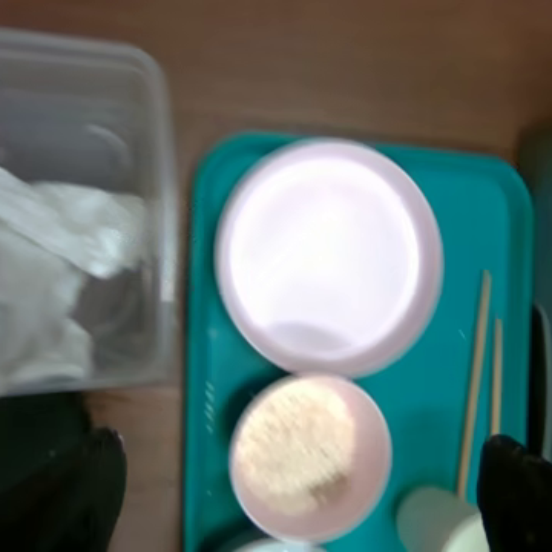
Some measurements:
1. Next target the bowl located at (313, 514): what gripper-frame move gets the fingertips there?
Right 0.008 meters, down 0.254 meters, forward 0.188 meters.
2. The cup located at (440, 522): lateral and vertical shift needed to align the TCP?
Right 0.105 meters, down 0.262 meters.
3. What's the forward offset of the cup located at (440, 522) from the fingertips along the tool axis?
About 0.187 meters.
